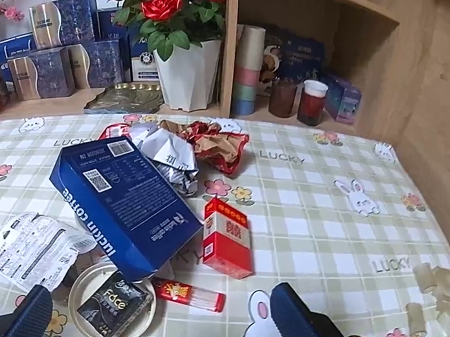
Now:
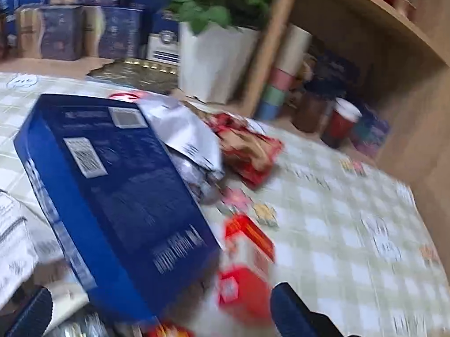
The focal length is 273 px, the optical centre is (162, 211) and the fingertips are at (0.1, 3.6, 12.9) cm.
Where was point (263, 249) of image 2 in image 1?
[236, 220]
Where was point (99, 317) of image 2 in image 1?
[124, 282]
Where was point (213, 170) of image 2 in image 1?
[191, 170]
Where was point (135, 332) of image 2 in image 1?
[148, 287]
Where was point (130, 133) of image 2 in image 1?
[124, 158]
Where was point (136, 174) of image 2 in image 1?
[133, 185]
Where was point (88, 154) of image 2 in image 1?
[99, 179]
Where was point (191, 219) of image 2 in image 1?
[176, 208]
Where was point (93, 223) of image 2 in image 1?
[112, 221]
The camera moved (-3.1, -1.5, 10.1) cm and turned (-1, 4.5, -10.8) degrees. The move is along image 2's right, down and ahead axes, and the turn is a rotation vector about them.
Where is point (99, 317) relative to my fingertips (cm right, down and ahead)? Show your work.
Same point in image 1: (124, 282)
Lens distortion: too large to triangulate
Depth by eye ≈ 17.1 cm
Right of the camera ≈ -4.3 cm
Down from the camera ≈ 7.1 cm
From the fingertips = (right, down, depth) - fingertips = (-4.3, 7.1, 17.1) - (0.1, 3.6, 12.9) = (-4.4, 3.5, 4.2) cm
If I closed now, would that point be between the fingertips? no
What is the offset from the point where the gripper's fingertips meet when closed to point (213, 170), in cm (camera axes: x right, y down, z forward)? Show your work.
Same point in image 1: (191, 170)
Lens distortion: small
Corrected for the turn = (191, 170) rotated by (1, -4.5, 10.8) degrees = (177, 170)
Shift in x = 177 - 213 = -36 px
Pixels from centre = 177 - 162 = 15 px
Depth = (focal length · move right - pixels from centre · move ahead) / shift = (273 · (-3.1) - 15 · 10.1) / (-36) = (-846.3 - 151.5) / (-36) = -997.8 / (-36) = 27.7 cm
Right of the camera = (x - centre x) · depth / focal length = (213 - 162) · 27.7 / 273 = 5.2 cm
Down from the camera = (y - centre y) · depth / focal length = (170 - 211) · 27.7 / 273 = -4.2 cm
From the fingertips = (right, down, depth) - fingertips = (5.2, -4.2, 27.7) - (0.1, 3.6, 12.9) = (5.1, -7.8, 14.8) cm
If I closed now, would that point be between the fingertips? no
